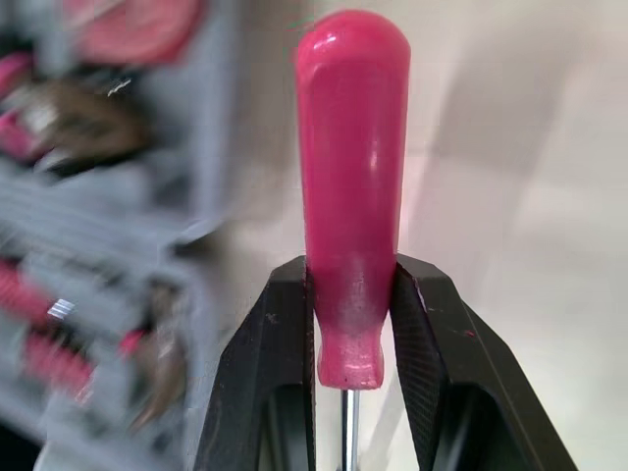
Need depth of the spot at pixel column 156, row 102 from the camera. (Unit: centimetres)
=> 12.4 cm.
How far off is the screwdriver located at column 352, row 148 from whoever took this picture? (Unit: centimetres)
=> 7.2 cm.
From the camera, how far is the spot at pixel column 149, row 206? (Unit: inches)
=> 5.2 in.
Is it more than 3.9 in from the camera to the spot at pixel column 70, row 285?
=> Yes.
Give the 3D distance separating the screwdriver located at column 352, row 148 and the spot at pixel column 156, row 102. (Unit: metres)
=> 0.083 m.
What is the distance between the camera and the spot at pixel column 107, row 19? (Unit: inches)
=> 4.5 in.
